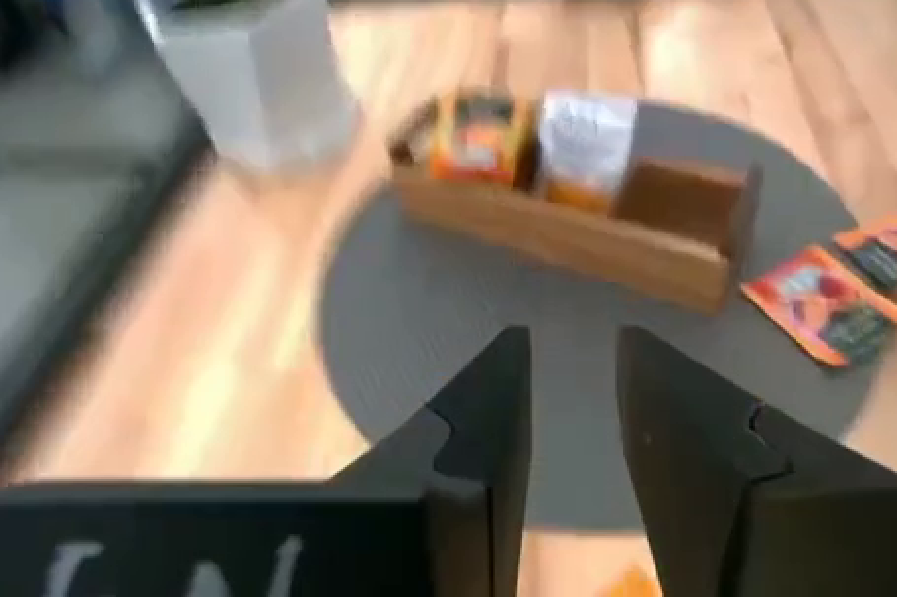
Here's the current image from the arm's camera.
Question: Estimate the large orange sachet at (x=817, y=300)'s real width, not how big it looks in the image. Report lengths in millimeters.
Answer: Somewhere near 77 mm.

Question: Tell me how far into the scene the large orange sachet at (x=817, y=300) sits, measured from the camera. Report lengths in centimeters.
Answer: About 39.4 cm.

